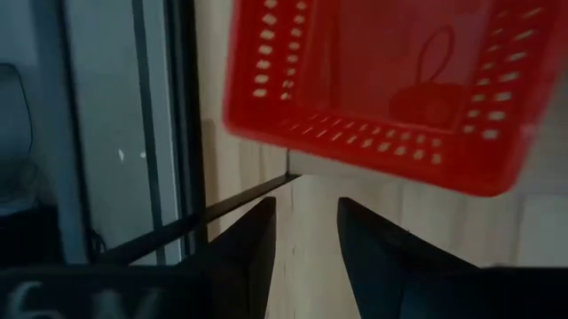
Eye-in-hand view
1. At what distance from the camera does point (453, 95) appear? In inches, please. No need to be exact.
6 in.
2. Which one is closer to the lens, point (511, 233) or point (202, 159), in this image?
Point (511, 233).
3. In terms of depth, which comes first from the camera: point (427, 195) or point (306, 213)?
Point (427, 195).
4. What's the distance from my viewpoint to point (195, 173)? In inches, please. No need to be exact.
11 in.
5. What's the camera depth reading for point (173, 74)? In inches, please. No need to be exact.
10 in.
